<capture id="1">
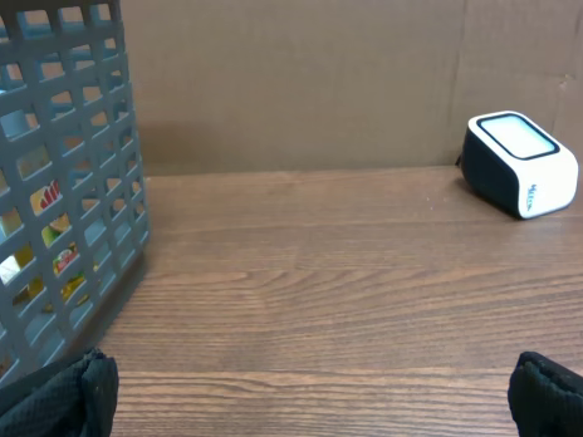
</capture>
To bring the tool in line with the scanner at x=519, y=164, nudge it right.
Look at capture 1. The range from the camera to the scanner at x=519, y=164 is 0.448 m.
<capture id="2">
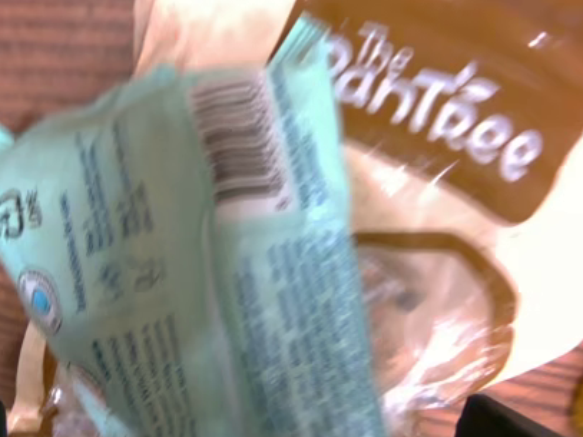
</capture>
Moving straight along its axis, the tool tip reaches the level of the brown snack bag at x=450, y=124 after 0.063 m.
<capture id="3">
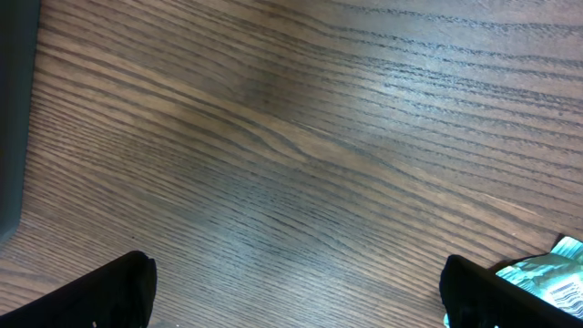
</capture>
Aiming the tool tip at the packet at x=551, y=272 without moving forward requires 0.147 m right and 0.055 m down.
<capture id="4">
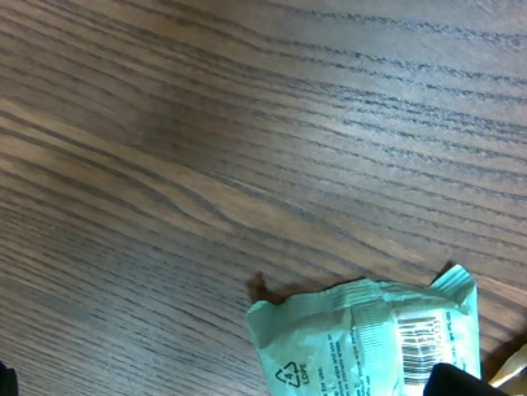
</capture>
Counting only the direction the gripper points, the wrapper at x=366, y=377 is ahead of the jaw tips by 0.038 m.
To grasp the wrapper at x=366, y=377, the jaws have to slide right.
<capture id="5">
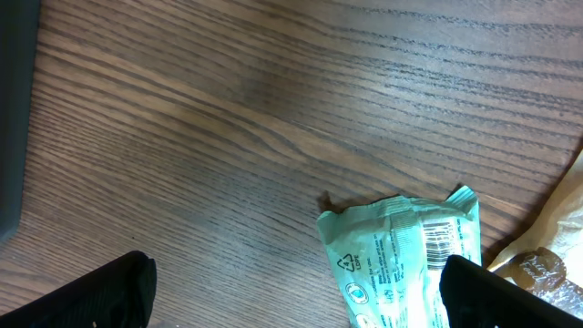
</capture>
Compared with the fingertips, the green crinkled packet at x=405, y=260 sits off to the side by 0.057 m right.
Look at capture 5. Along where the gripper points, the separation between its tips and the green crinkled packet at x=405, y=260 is 0.039 m.
